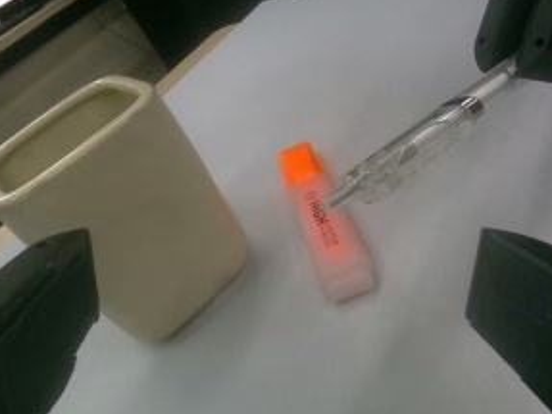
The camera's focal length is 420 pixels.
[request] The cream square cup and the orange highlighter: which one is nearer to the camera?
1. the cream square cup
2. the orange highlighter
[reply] 1
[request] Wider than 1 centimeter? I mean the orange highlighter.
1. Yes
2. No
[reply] 1
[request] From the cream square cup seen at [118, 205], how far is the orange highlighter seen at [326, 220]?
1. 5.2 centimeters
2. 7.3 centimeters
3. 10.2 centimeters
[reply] 3
